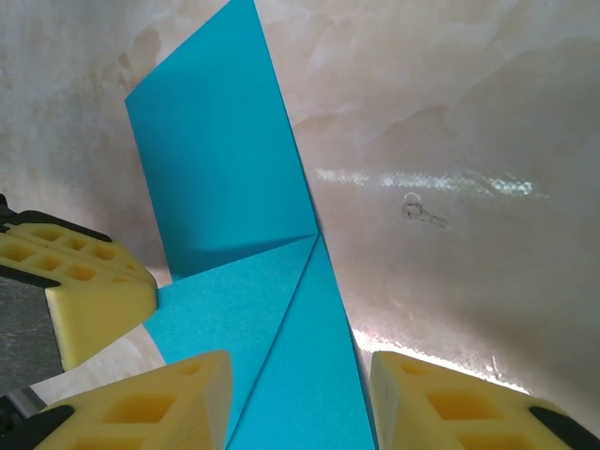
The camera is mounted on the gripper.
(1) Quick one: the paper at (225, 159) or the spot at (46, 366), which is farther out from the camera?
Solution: The paper at (225, 159)
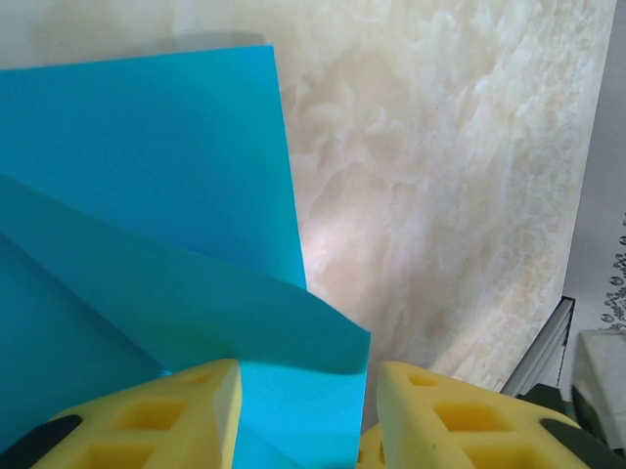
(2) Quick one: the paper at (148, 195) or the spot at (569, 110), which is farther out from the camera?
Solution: The spot at (569, 110)
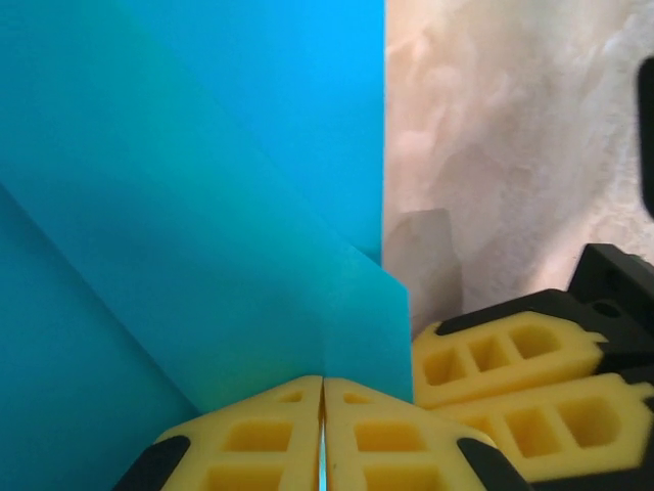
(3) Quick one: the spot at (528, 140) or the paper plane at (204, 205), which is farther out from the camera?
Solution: The spot at (528, 140)
